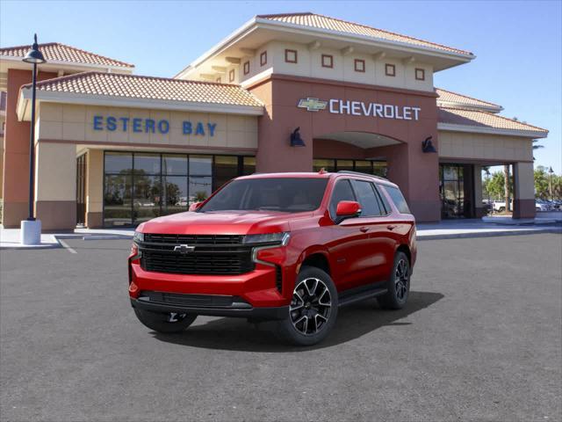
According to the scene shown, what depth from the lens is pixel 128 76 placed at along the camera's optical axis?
2684cm

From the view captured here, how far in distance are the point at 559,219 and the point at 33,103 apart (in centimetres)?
3370

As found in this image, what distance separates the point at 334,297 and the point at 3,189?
1058 inches

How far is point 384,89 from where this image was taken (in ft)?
92.9

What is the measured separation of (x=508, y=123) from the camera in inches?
1390

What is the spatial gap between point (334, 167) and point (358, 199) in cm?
2641

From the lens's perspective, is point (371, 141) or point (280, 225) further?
point (371, 141)

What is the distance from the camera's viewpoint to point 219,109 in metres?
25.1

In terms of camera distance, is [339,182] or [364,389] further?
[339,182]

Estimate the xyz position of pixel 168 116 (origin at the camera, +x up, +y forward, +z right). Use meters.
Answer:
(4.52, 24.75, -5.41)

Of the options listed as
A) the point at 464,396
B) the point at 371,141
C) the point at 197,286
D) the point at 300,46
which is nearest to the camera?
the point at 464,396

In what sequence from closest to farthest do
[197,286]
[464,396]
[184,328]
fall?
1. [464,396]
2. [197,286]
3. [184,328]

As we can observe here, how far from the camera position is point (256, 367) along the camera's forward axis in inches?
188

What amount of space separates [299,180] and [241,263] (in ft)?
6.12

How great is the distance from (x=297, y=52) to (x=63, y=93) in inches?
444

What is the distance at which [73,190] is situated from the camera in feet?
75.7

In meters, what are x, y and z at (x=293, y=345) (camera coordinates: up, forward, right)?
(-1.42, 5.43, 0.13)

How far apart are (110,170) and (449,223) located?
1976 centimetres

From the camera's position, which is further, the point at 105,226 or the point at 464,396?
the point at 105,226

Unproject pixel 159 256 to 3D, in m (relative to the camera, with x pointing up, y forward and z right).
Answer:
(-0.48, 5.49, -1.29)

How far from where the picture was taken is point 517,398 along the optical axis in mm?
4055

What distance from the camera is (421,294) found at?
8.70 meters

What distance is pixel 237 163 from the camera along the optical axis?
2992 centimetres
